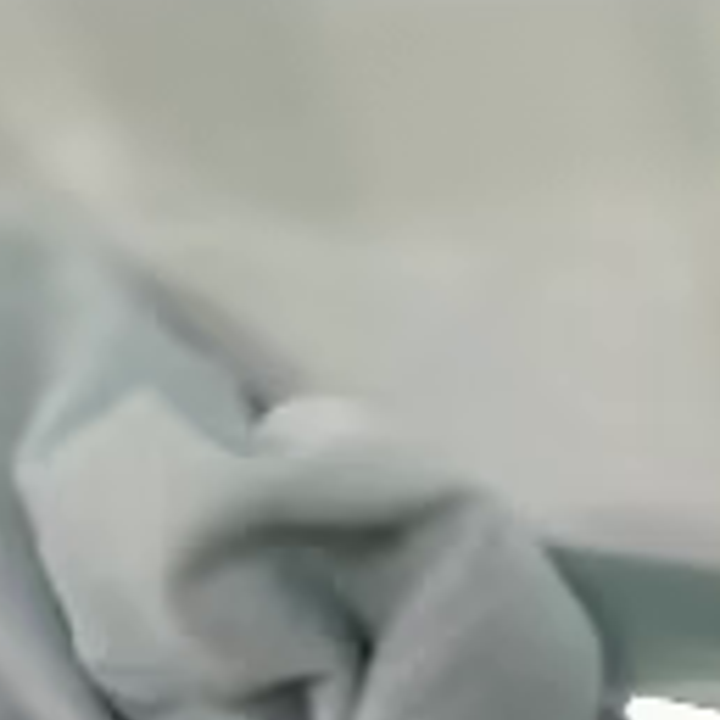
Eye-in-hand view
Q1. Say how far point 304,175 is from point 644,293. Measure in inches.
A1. 1.9 inches

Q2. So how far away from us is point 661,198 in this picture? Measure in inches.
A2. 5.3 inches

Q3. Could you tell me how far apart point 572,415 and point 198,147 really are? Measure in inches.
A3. 2.5 inches

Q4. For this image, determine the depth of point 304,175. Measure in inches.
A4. 6.5 inches

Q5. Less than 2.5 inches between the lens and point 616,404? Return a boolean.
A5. false

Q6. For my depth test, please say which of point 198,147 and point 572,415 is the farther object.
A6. point 198,147

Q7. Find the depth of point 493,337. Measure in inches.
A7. 6.1 inches

